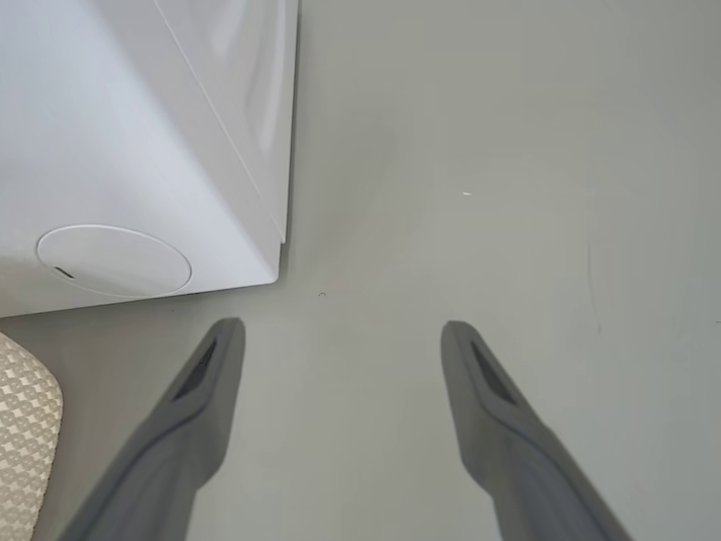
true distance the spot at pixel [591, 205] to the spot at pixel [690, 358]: 124 mm
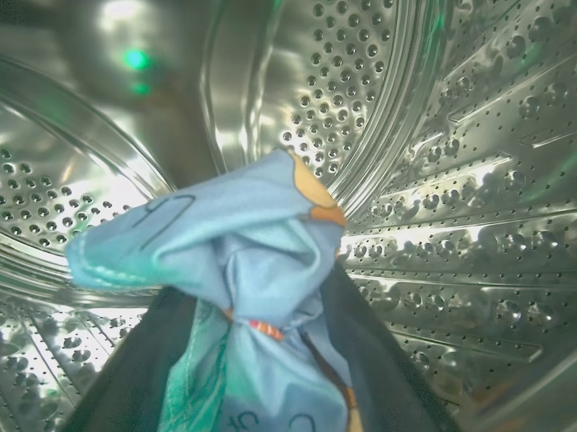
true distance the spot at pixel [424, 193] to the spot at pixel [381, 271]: 73 mm
